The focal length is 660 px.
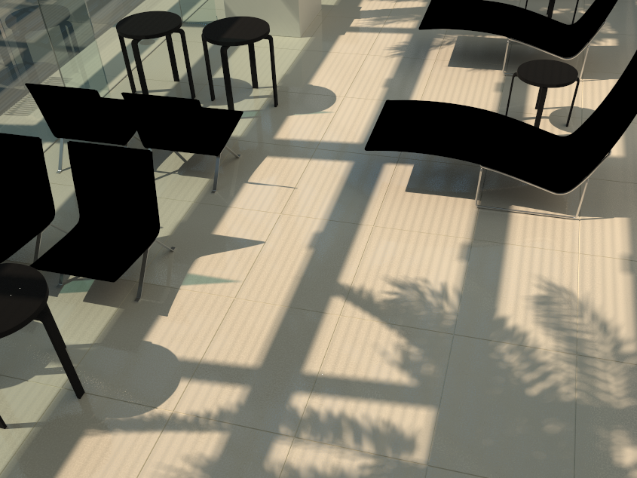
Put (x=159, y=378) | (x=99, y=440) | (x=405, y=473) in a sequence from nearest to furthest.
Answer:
(x=405, y=473) < (x=99, y=440) < (x=159, y=378)

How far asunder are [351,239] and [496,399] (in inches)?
76.5

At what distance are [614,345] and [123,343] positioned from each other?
134 inches

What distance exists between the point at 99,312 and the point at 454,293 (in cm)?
265

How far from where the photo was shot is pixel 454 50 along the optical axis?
846 cm

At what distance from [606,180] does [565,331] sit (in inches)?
81.5

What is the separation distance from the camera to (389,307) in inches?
190

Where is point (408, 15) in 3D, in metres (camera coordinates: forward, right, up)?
(9.44, 1.19, 2.90)

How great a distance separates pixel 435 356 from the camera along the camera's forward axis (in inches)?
174

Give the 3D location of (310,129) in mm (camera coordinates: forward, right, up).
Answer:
(7036, -80, 1095)

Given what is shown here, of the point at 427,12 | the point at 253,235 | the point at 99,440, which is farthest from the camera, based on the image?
the point at 427,12

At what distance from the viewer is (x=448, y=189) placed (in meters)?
6.06

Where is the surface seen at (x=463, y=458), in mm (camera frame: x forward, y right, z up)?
(3736, 859, -1284)

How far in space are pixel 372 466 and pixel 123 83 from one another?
235 inches

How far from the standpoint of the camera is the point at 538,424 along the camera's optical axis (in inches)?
155

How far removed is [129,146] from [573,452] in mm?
5118

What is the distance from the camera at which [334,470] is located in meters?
3.69

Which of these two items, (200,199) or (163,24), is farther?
(163,24)

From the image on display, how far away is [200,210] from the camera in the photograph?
592 cm

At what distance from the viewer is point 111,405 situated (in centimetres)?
415

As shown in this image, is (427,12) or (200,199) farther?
(427,12)

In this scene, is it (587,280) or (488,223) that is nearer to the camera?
(587,280)

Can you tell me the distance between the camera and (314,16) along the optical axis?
946 cm
